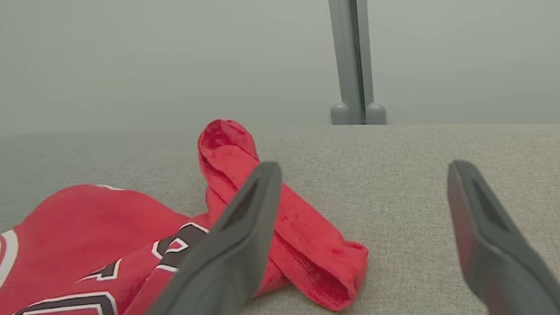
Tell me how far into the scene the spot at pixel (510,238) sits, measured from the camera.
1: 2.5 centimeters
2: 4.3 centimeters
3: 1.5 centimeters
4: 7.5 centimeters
4

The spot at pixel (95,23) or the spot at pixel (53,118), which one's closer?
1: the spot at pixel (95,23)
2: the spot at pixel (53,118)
1

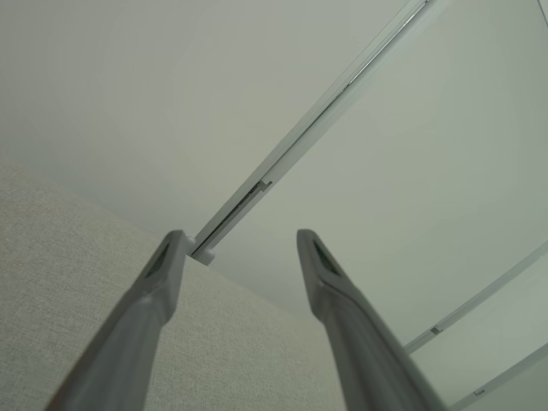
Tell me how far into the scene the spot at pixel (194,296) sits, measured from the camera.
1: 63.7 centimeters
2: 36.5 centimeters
2

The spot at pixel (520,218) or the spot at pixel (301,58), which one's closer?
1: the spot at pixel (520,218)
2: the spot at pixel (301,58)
2

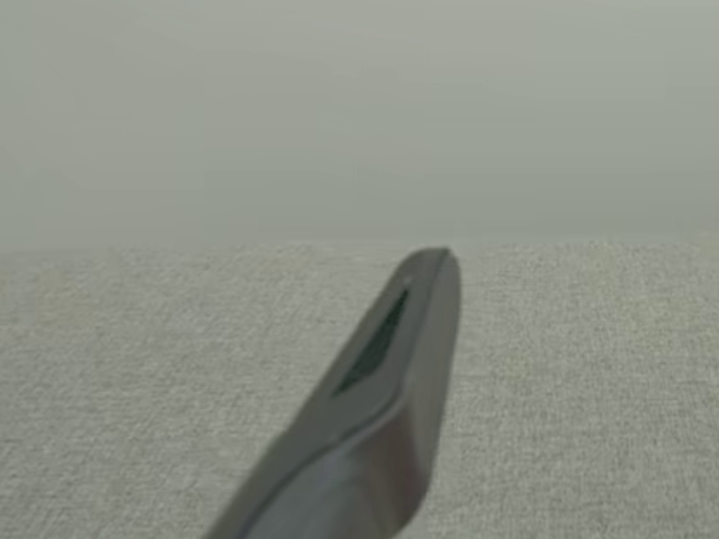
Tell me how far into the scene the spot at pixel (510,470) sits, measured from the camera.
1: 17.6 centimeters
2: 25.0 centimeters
2

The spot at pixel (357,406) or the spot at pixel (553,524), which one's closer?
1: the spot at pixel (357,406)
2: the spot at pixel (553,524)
1

